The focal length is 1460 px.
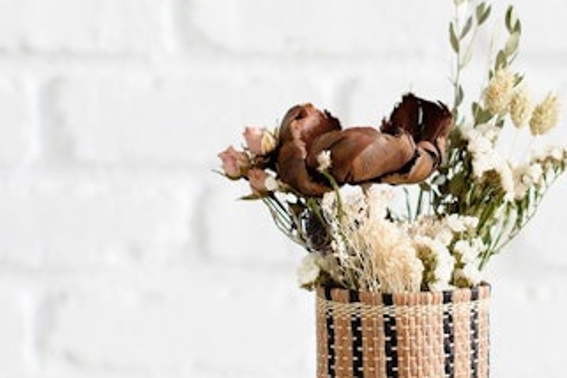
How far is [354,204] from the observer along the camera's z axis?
0.78 meters

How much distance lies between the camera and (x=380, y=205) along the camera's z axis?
773 mm

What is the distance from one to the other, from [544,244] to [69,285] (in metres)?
0.39

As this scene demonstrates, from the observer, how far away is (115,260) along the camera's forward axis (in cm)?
121

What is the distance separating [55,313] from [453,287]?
508mm

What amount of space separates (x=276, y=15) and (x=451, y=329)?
18.5 inches

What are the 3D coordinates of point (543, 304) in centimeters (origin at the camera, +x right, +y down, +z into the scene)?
(21, 9, 118)

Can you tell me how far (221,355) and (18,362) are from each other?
6.6 inches

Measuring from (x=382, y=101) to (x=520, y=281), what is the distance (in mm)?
186

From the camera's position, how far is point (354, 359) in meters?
0.79

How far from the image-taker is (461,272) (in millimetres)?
794

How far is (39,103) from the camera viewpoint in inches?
47.5

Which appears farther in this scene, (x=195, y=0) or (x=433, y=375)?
(x=195, y=0)

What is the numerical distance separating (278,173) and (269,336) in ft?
1.43

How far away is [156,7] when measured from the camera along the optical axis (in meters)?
1.20

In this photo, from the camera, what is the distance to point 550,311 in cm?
118

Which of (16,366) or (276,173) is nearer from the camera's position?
(276,173)

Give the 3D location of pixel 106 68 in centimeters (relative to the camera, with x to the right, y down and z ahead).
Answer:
(-14, -10, 120)

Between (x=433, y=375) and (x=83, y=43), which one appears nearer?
(x=433, y=375)

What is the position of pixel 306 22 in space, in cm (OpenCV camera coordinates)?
(2, -14, 119)

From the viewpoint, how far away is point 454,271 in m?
0.80
